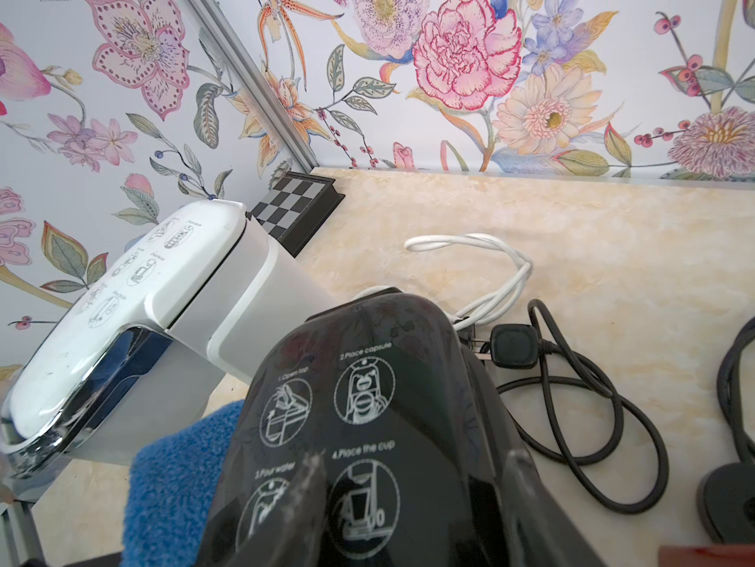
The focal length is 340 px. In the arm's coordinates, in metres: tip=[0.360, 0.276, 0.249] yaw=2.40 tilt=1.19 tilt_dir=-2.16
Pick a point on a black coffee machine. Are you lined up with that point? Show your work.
Black coffee machine: pixel (370, 416)
Going straight down, the gripper lands at: (415, 479)
Offset right in the image ≈ -0.012 m
Offset up in the image ≈ 0.015 m
Image right, in the arm's axes = (cos(yaw), sin(yaw)) = (cos(2.40), sin(2.40)) = (-0.737, 0.675)
Image up, in the arm's axes = (-sin(yaw), cos(yaw)) = (-0.675, -0.737)
Move = offset right · image right + offset up · image up = -0.012 · (-0.737, 0.675) + 0.015 · (-0.675, -0.737) = (-0.001, -0.019) m
New position = tip + move = (0.360, 0.276) + (-0.001, -0.019) = (0.359, 0.257) m
Distance to move = √((-0.001)² + (-0.019)²) = 0.019 m
Lined up (within 0.02 m)? 0.019 < 0.02, so yes
